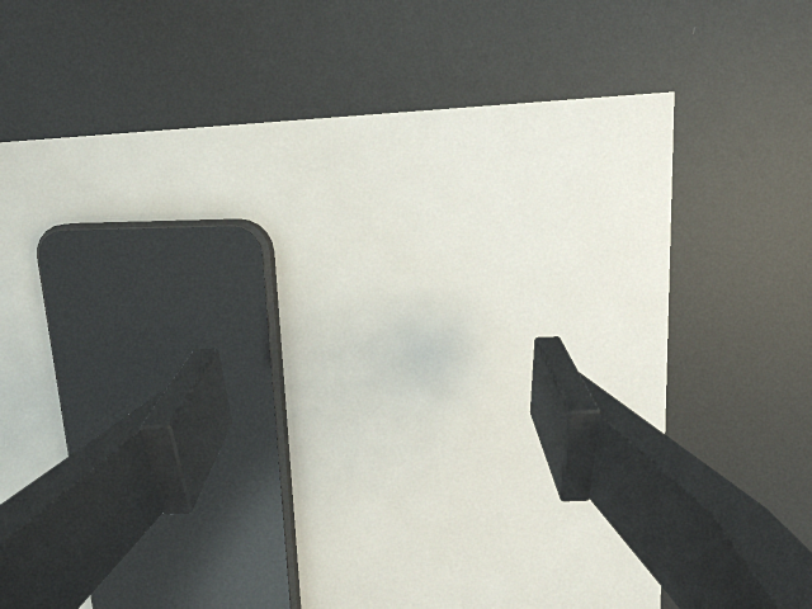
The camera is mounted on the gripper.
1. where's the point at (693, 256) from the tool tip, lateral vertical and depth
9.8 cm right, 2.3 cm up and 3.6 cm forward.
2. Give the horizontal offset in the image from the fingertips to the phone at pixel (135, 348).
Should be 8.1 cm left.
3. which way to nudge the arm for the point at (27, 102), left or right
left
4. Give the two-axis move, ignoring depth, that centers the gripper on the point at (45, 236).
Approximately 10.7 cm left and 2.9 cm up.
